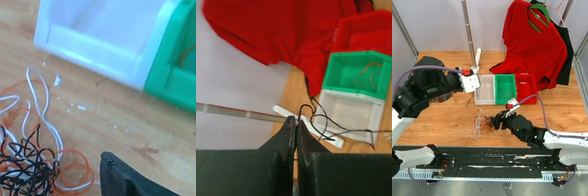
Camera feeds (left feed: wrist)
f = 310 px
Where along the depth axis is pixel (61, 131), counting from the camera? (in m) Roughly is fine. approximately 0.30 m
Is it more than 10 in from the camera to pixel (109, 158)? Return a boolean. false
